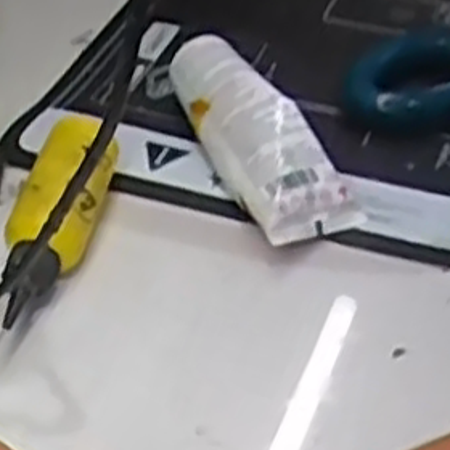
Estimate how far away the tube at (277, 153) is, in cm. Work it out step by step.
Endpoints: (196, 36), (322, 236)
Actual span ≈ 12.0 cm
Span in pixels = √((322 − 196)² + (236 − 36)²) = 236 px
Focal length ≈ 1040 px
Distance from the camera = focal length × actual span / span in pixels = 1040 × 12.0 / 236 = 52.9 cm
